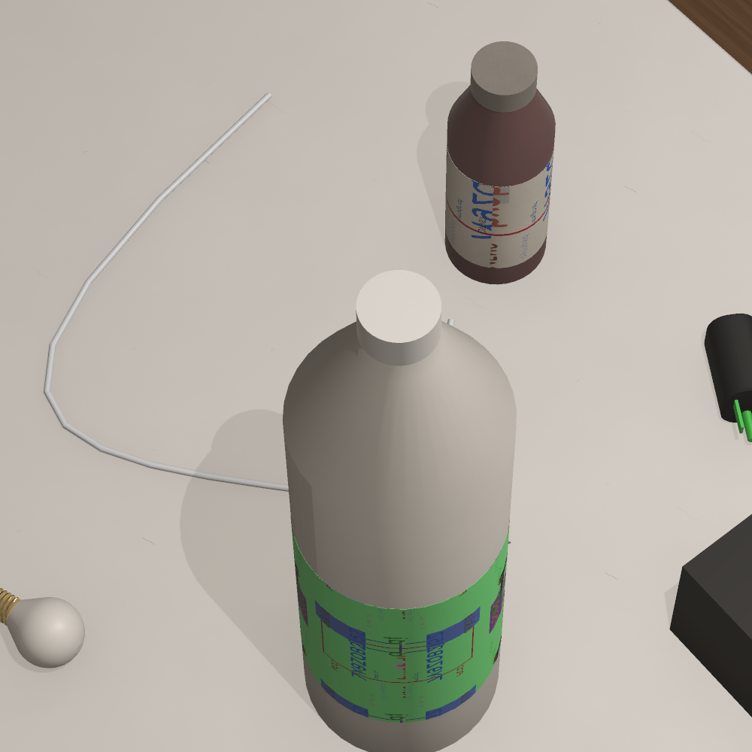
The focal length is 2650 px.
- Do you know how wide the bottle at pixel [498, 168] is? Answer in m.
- 0.049 meters.
